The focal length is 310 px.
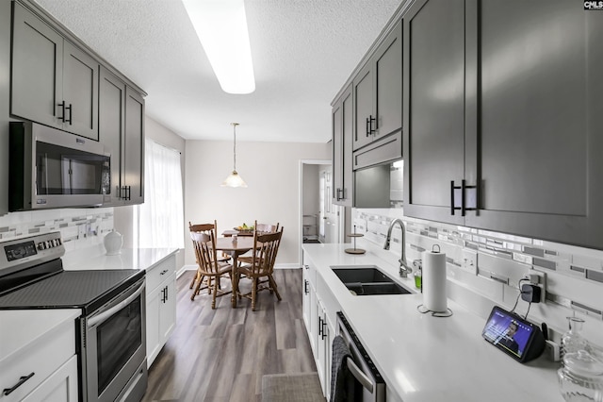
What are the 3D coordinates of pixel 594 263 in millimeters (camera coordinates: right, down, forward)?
(847, 181, 893)

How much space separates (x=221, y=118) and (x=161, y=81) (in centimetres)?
127

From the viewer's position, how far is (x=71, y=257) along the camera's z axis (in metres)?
2.32

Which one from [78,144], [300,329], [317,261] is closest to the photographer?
[78,144]

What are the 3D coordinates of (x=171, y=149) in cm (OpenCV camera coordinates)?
(-195, -77, 462)

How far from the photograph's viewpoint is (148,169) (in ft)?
12.6

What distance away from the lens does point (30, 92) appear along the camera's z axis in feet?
5.12

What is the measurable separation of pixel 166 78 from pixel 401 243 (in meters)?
2.25

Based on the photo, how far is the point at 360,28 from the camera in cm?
178

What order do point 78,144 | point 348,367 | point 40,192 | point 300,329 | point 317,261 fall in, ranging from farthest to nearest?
point 300,329 > point 317,261 > point 78,144 > point 40,192 > point 348,367

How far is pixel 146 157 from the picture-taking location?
3801 mm

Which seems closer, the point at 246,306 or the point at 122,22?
the point at 122,22

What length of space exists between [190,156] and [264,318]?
3257mm

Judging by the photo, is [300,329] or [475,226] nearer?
[475,226]

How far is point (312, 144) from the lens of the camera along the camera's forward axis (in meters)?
5.73

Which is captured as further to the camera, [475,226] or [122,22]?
[122,22]

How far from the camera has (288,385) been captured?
7.38ft

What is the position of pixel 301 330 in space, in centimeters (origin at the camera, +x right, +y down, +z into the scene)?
(0, 133, 317)

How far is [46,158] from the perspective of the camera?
1587 millimetres

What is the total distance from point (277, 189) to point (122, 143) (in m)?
3.25

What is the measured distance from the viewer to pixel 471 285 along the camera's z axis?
1.43 meters

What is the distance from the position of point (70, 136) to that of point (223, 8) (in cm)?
115

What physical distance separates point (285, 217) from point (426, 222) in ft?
12.9
